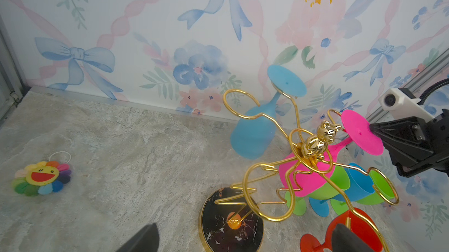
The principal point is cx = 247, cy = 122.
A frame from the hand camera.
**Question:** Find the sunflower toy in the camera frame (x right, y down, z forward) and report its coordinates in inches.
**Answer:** (-14.0, 3.1, 12.9)

